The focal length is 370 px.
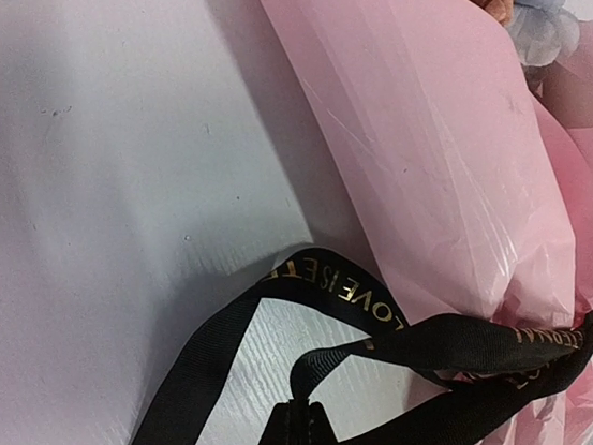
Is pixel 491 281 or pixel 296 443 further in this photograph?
pixel 491 281

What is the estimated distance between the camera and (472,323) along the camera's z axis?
102mm

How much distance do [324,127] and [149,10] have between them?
0.284 feet

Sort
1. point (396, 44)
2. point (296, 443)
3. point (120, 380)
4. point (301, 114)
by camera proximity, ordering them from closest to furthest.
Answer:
point (296, 443), point (396, 44), point (120, 380), point (301, 114)

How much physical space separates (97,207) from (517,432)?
0.209m

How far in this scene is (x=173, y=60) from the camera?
4.99 inches

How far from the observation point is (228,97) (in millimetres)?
136

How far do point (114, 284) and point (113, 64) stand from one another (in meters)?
0.081

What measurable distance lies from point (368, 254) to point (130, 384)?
11.4 centimetres

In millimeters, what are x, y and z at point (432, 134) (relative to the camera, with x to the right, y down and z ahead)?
(40, -26, 100)

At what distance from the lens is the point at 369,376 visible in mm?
163

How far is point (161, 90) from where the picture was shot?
0.410 feet

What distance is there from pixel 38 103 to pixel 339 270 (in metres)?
0.135

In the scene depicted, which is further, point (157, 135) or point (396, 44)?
point (157, 135)

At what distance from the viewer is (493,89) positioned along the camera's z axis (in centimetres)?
9.9

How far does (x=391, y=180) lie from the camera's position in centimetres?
11.1

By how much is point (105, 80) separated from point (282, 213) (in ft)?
0.284

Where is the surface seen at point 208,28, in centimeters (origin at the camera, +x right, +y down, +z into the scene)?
(-3.6, -7.9, 13.3)

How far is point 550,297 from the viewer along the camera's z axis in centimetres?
11.7

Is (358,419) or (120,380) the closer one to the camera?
(120,380)

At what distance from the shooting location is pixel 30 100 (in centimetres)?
10.4

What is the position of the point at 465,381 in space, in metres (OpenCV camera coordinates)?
(0.061, 0.057, 0.113)

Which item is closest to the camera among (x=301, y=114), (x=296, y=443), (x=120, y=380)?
(x=296, y=443)
